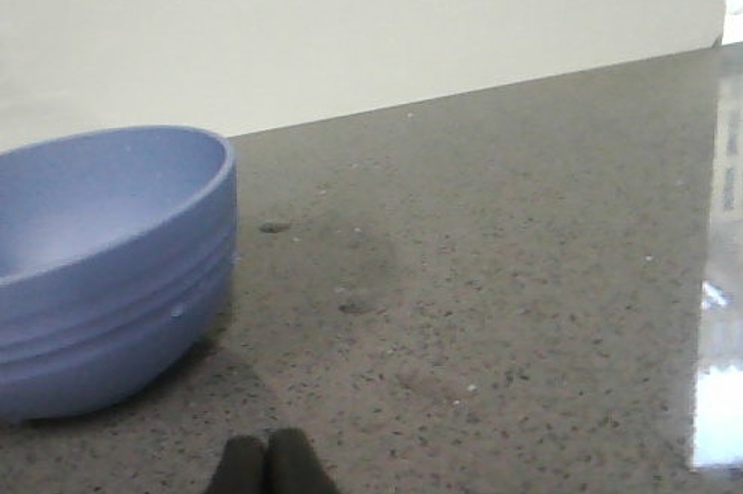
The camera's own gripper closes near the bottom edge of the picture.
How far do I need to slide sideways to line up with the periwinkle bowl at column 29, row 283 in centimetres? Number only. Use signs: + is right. -6.4
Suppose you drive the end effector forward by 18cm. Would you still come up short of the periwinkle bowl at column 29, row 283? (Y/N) N
